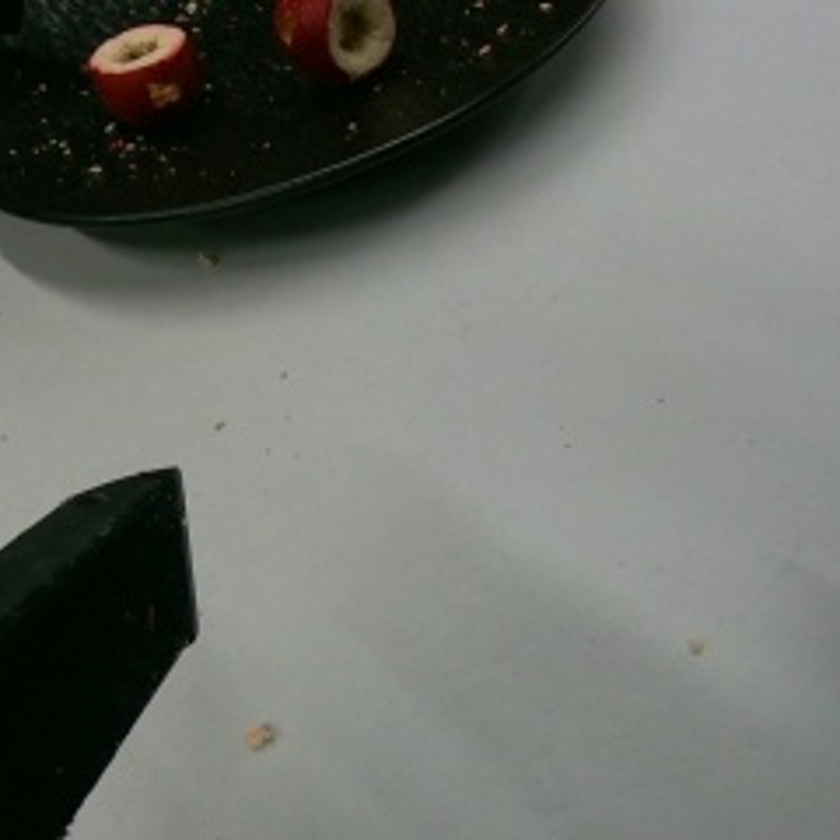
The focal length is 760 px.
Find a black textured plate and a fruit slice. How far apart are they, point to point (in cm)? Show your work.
Black textured plate: at (278, 134), depth ≈ 19.5 cm
Fruit slice: at (145, 61), depth ≈ 20.1 cm
Difference in the image plane ≈ 4.4 cm
Depth difference = 20.1 - 19.5 = 0.6 cm
Straight-line distance = sqrt(difference in the image plane^2 + depth difference^2) = sqrt(4.4^2 + 0.6^2) = 4.4 cm
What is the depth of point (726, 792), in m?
0.10
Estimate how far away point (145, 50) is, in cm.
20.9
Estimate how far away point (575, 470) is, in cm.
13.6
